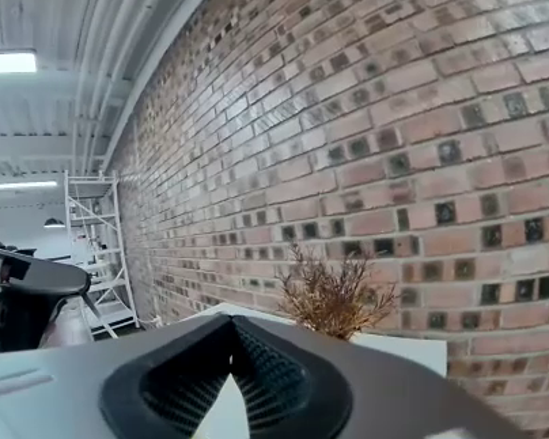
Question: camera to the spot at (190, 273) distance pls
Answer: 102.5 cm.

Question: For this image, is the spot at (311, 132) less than 80 cm away from the camera? Reply YES or NO.
Answer: YES.

Question: the spot at (97, 249) or the spot at (358, 250) nearer to camera
Answer: The spot at (358, 250).

